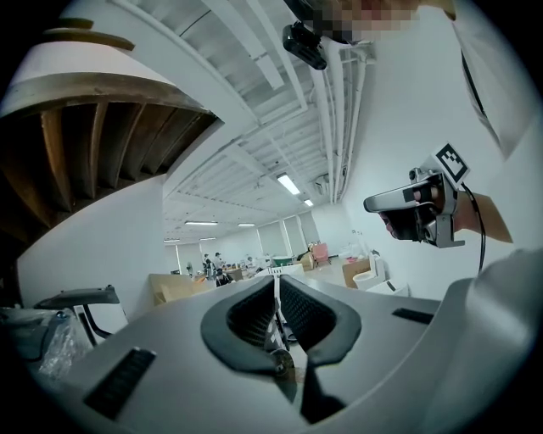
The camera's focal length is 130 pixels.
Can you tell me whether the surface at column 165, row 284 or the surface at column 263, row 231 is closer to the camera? The surface at column 165, row 284
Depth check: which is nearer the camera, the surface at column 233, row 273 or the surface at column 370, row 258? The surface at column 370, row 258
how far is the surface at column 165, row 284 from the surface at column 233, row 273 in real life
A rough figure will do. 3.6 metres
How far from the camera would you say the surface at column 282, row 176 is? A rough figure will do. 2.1 metres
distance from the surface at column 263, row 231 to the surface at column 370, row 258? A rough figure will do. 3.9 metres
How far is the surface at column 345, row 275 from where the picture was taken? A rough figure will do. 2.4 metres
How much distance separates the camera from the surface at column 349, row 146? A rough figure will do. 1.6 metres
